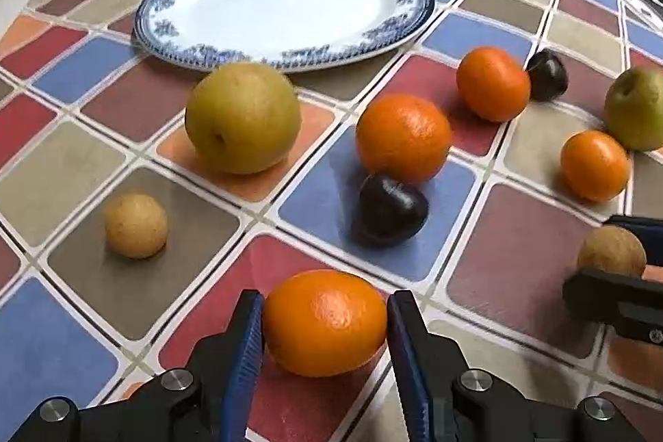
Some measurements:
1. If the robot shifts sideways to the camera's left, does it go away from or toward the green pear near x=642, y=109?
away from
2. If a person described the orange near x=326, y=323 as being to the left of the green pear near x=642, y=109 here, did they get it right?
yes
